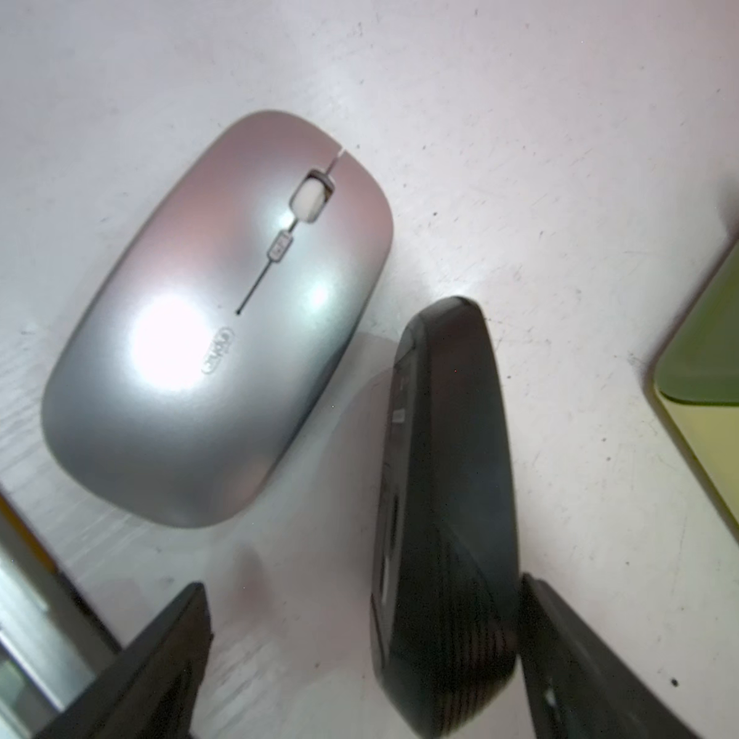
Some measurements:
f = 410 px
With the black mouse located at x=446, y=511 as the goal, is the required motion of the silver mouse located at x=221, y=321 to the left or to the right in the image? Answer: Right.
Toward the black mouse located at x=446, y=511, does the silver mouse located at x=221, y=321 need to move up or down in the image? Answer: Down.
